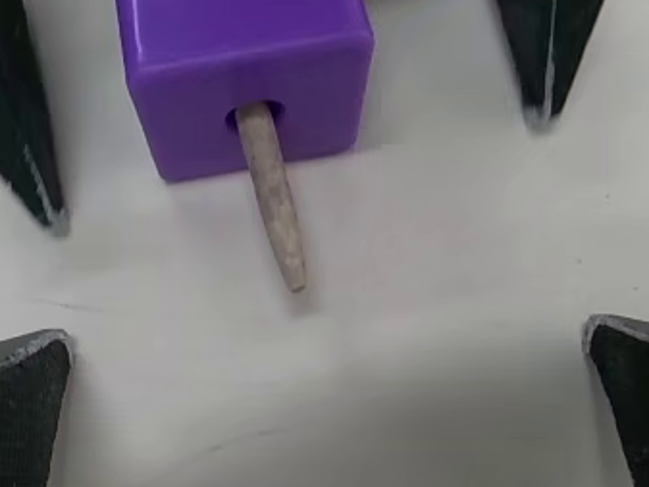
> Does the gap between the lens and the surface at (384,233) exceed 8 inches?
No
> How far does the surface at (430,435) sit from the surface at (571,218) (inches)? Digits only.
1.5
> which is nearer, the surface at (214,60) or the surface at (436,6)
surface at (214,60)
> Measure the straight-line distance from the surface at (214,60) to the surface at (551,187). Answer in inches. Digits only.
2.1
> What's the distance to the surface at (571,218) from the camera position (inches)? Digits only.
4.4
